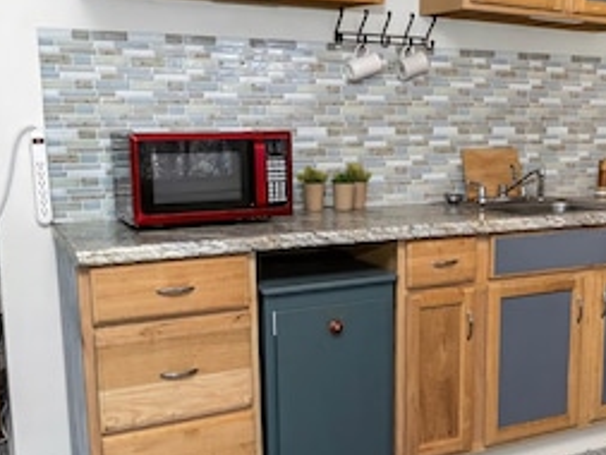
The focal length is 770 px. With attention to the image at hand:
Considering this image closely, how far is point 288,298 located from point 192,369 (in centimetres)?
34

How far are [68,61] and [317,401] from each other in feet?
4.45

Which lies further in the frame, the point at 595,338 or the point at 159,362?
the point at 595,338

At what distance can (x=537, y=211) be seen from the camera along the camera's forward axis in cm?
302

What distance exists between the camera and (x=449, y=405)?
258 centimetres

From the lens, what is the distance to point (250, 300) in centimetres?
224

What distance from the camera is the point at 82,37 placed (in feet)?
8.59

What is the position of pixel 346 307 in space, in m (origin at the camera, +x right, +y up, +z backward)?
(0.14, -0.25, -2.34)

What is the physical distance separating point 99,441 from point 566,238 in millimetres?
1667

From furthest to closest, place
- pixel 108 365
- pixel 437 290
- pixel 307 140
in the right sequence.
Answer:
pixel 307 140
pixel 437 290
pixel 108 365

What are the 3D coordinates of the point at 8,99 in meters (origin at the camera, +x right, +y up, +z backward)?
(-0.92, 0.40, -2.56)

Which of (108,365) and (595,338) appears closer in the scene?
(108,365)

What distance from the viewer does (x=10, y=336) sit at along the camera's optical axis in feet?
8.62

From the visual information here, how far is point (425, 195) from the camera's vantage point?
3.20 meters

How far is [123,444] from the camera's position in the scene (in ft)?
7.10

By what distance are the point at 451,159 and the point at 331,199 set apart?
61 centimetres

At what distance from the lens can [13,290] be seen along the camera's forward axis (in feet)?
8.59

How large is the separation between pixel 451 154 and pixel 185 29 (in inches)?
47.3

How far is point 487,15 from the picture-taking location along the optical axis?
3.07m

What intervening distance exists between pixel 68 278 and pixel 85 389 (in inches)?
13.8

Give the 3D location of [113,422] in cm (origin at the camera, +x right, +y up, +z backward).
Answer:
(-51, -53, -215)

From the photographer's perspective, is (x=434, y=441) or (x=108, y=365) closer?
(x=108, y=365)

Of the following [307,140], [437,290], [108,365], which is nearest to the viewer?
[108,365]
